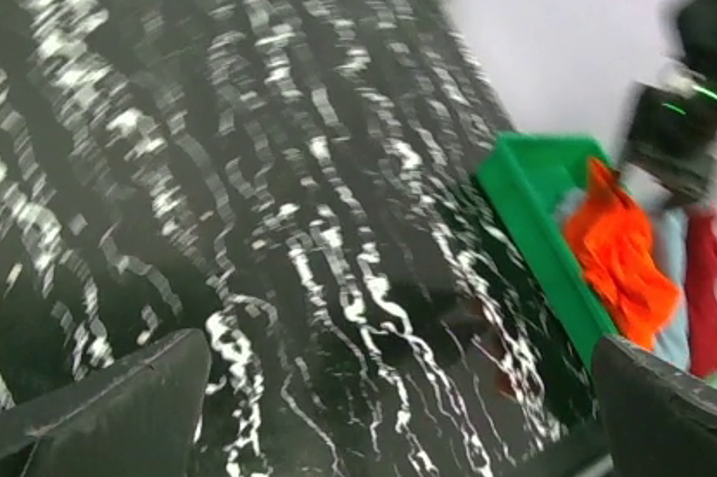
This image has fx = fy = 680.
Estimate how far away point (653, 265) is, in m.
0.732
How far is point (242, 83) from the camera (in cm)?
66.2
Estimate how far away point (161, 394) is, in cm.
12.1
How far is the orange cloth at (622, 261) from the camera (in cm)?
80.5
